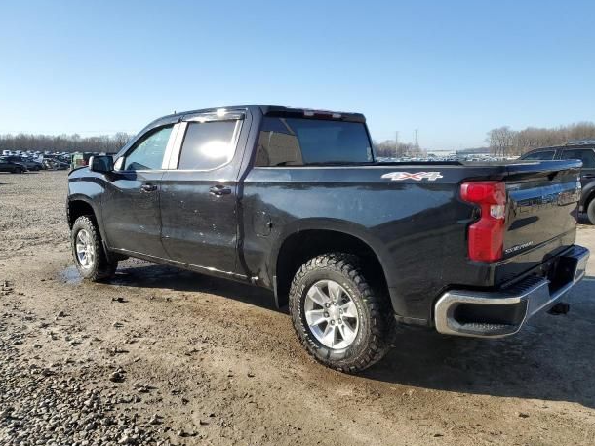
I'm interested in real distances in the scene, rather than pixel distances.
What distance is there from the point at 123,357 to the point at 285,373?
1285mm

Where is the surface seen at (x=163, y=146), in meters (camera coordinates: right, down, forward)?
(-1.39, -0.79, 4.90)

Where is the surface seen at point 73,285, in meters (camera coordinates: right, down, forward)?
(-2.74, 0.76, 5.79)

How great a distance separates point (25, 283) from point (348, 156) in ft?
13.9

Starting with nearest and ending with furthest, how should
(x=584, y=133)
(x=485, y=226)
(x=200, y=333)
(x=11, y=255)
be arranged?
(x=485, y=226) → (x=200, y=333) → (x=11, y=255) → (x=584, y=133)

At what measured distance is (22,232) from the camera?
957 cm

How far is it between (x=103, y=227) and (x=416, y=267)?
402 cm

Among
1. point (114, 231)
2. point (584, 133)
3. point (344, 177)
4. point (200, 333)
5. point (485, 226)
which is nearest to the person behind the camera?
point (485, 226)

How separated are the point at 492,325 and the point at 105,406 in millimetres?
2418

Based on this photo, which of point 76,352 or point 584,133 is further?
point 584,133

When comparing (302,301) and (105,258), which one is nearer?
(302,301)

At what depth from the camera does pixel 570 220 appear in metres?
3.69

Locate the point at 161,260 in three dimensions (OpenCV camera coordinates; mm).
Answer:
(-1435, 391, 4983)

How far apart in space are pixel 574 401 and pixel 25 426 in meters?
3.37

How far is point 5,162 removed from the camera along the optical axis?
40.6 meters

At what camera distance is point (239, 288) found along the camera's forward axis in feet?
18.6

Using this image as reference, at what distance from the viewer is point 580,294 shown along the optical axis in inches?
207

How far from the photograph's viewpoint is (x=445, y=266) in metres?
2.85

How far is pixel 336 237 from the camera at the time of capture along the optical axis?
11.7 feet

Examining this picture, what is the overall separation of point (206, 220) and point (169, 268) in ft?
8.90

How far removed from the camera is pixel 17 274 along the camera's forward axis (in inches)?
246

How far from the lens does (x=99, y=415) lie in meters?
2.83
